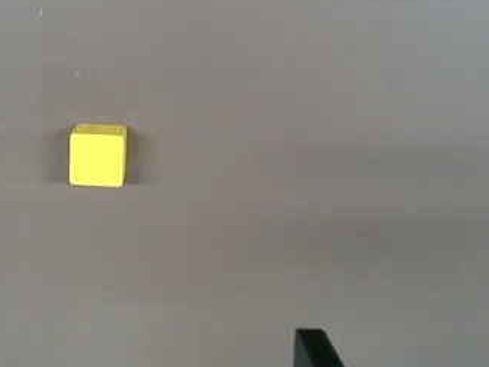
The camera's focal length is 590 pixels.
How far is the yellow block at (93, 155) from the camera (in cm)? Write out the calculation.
Real span ≈ 5.1 cm
Edges: (70, 155), (126, 155)
Span in pixels = 126 − 70 = 56 px
Distance = focal length × real span / span in pixels = 590 × 5.1 / 56 = 53.7 cm
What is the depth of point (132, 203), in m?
0.596
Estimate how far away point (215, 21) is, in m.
0.560
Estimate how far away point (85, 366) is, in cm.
63.4
